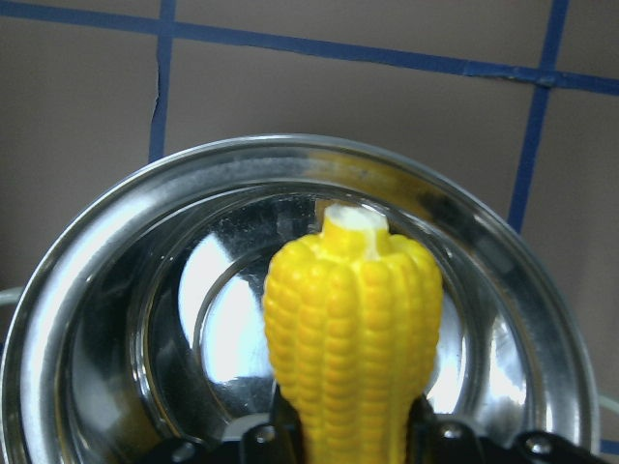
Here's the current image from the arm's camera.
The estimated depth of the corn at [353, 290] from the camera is 11.1 centimeters.
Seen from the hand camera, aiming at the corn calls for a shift up.
